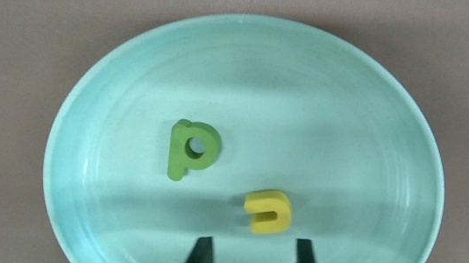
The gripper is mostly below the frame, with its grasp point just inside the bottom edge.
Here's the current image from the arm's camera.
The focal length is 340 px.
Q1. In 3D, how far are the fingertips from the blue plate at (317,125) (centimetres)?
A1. about 7.2 cm

